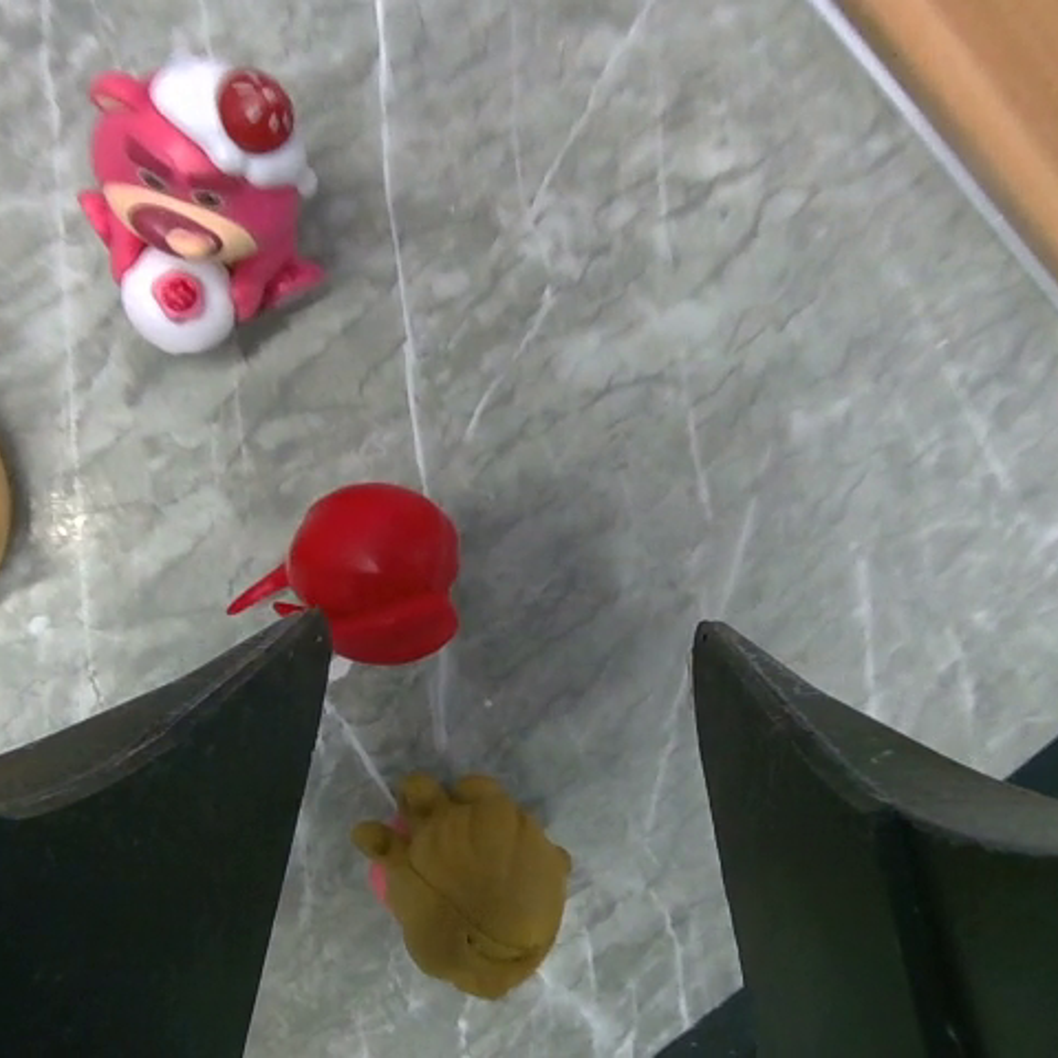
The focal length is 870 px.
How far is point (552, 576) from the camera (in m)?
0.223
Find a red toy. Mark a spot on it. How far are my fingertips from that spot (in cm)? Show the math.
Where the fingertips would meet: pixel (507, 637), depth ~ 14.9 cm
Red toy: pixel (203, 175), depth ~ 14.9 cm
Forward = object depth - fingertip depth = 14.9 - 14.9 = 0.0 cm
Right of the fingertips ~ -5.3 cm
Down from the fingertips ~ -8.0 cm
Total distance = sqrt(forward**2 + right**2 + down**2) = sqrt(0.0**2 + (-5.3)**2 + (-8.0)**2) = 9.6 cm
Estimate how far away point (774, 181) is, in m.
0.247
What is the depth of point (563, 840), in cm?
22.3
